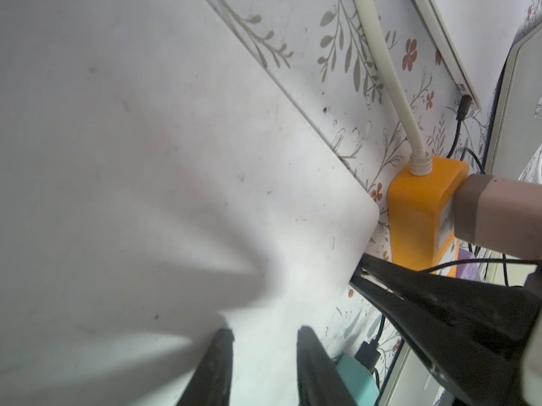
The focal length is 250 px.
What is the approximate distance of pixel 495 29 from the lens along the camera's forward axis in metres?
0.172

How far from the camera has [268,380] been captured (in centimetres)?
12.5

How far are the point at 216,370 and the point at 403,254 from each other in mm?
160

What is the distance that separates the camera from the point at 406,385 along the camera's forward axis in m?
0.071

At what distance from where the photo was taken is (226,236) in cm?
8.4

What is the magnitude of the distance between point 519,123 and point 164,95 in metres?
0.405

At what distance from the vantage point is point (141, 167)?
0.204 ft

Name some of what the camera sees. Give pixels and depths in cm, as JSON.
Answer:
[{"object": "orange power strip", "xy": [418, 215], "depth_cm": 15.8}, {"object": "beige adapter", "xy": [509, 215], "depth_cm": 14.4}]

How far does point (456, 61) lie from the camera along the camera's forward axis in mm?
152

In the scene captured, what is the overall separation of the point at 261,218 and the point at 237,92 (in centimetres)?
4.0

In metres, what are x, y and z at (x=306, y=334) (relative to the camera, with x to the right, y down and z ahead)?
(0.011, 0.040, 0.083)

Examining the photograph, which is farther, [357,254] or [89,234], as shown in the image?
[357,254]

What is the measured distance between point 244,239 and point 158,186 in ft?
0.114

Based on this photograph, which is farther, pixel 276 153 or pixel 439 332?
pixel 439 332

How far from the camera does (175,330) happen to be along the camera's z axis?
0.081 metres

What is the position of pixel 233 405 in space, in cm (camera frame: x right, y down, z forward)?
(-1.7, 8.4, 11.3)

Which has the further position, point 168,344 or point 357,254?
point 357,254

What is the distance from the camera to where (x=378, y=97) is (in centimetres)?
12.4
